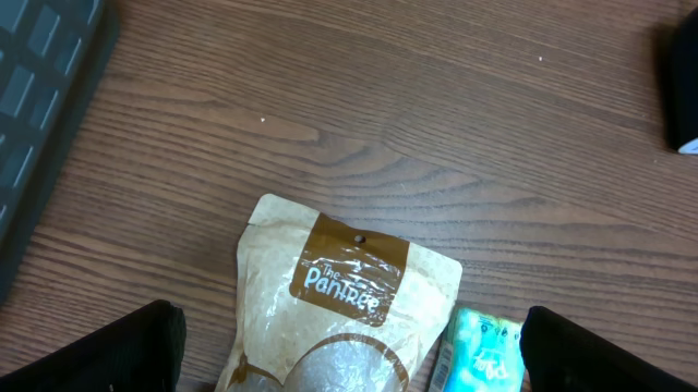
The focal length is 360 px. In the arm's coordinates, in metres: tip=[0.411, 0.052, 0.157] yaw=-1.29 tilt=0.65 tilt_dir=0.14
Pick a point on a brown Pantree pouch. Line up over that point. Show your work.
Brown Pantree pouch: pixel (338, 294)
Going straight down, the gripper lands at: (326, 287)
Error right in the picture ~ 0.008 m
Error up in the picture ~ -0.004 m
Picture right, in the arm's axes = (cos(yaw), sin(yaw)) = (cos(-1.29), sin(-1.29)) = (0.277, -0.961)
Picture up, in the arm's axes = (-sin(yaw), cos(yaw)) = (0.961, 0.277)
Move = error right * picture right + error up * picture up = 0.008 * (0.277, -0.961) + (-0.004) * (0.961, 0.277) = (-0.002, -0.009) m
New position = tip + move = (0.411, 0.052) + (-0.002, -0.009) = (0.409, 0.043) m
Distance to move = sqrt((-0.002)**2 + (-0.009)**2) = 0.009 m
Already lined up (within 0.02 m)? 0.009 < 0.02, so yes
